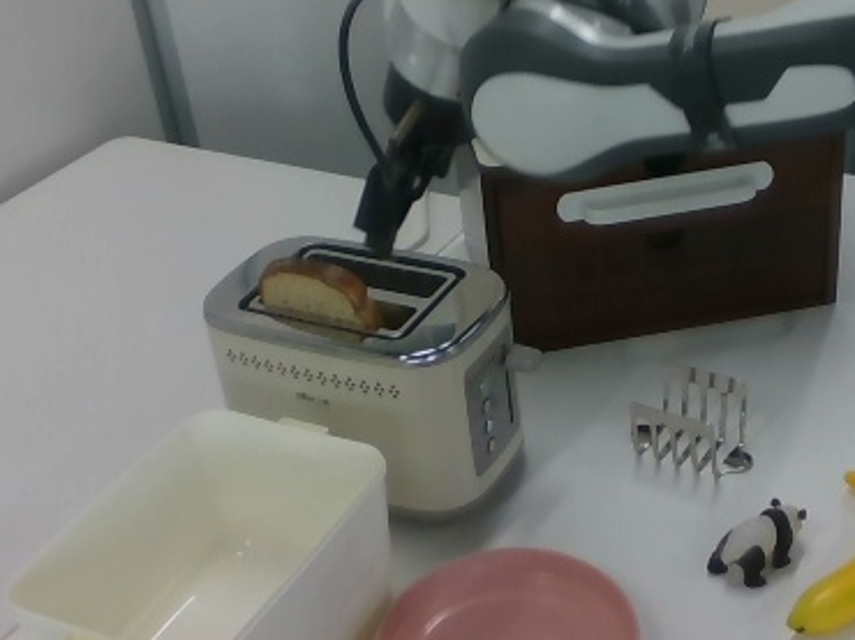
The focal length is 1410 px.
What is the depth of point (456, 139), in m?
0.943
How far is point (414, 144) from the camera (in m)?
0.946
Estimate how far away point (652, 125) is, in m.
0.734
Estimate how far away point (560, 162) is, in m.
0.766
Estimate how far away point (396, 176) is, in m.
0.940
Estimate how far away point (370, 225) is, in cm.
97.3
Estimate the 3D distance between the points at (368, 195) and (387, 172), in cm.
2.3
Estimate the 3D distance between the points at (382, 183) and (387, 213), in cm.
2.4
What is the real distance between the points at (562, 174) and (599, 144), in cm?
3.6
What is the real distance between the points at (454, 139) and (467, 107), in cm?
16.8
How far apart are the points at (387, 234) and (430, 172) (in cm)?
5.3
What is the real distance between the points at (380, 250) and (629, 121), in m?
0.325
